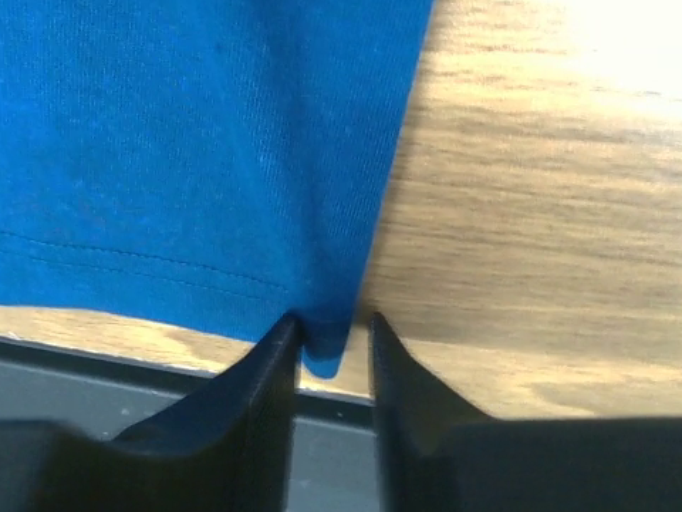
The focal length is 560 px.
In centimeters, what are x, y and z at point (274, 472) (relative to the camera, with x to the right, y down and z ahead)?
(-1.2, 3.8, 9.9)

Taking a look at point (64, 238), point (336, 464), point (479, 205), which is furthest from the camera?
point (336, 464)

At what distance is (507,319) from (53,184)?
0.391ft

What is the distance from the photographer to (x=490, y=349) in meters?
0.148

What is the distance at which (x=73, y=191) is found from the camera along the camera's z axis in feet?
0.461

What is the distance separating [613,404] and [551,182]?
74mm

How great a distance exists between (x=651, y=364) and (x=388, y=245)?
7.5 cm

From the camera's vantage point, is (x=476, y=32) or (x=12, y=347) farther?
(x=12, y=347)

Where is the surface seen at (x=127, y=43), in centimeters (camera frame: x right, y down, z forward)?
(-4.3, -4.3, 11.3)

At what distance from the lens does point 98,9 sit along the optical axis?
0.363 ft

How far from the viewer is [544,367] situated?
149mm

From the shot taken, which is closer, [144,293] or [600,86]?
[600,86]

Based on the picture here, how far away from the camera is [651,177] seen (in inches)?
4.32

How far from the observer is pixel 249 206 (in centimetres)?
13.1

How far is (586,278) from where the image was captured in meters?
0.128

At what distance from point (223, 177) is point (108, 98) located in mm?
30

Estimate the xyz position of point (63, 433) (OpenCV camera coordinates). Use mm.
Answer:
(-18, 12, 37)

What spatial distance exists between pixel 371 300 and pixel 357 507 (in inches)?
4.10

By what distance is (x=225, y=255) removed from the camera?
143 millimetres

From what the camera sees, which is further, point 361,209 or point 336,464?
point 336,464

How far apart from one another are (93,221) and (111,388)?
7.9 centimetres

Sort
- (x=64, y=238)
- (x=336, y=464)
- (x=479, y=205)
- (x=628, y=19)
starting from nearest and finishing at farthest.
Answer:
(x=628, y=19) → (x=479, y=205) → (x=64, y=238) → (x=336, y=464)

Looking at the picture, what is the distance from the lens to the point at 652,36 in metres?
0.094
